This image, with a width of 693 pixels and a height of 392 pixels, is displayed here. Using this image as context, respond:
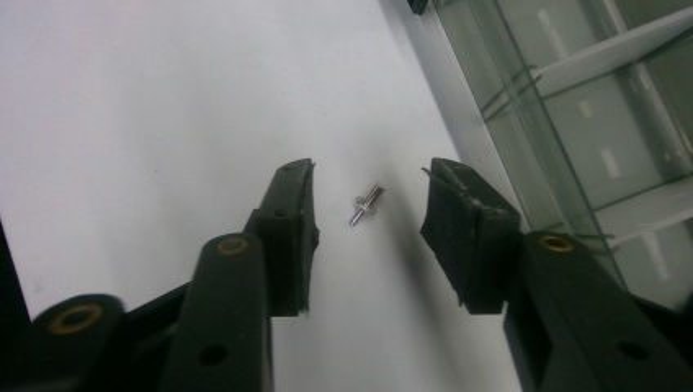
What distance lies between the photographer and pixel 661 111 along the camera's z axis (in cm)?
13.0

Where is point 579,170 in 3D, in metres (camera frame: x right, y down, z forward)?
(0.087, -0.009, 0.132)

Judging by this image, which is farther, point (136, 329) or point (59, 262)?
point (59, 262)

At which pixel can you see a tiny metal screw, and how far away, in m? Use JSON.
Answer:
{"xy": [368, 203], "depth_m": 0.131}

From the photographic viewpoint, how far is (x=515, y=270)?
72mm

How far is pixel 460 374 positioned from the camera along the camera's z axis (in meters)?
0.130

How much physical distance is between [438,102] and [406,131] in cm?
1.7

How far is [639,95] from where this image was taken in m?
0.132

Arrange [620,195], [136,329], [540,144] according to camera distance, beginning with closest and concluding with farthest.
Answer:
[136,329] → [540,144] → [620,195]

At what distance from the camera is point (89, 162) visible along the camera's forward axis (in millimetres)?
143

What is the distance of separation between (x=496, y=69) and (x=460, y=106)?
29 millimetres

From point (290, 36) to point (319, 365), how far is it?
128 mm

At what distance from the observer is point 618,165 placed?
0.432 ft

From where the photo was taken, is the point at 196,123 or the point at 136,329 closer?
the point at 136,329

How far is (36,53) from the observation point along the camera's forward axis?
0.482 ft

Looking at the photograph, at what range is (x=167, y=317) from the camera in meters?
0.069

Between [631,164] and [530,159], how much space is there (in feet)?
0.123

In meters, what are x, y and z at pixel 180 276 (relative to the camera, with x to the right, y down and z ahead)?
(-0.065, 0.032, 0.138)
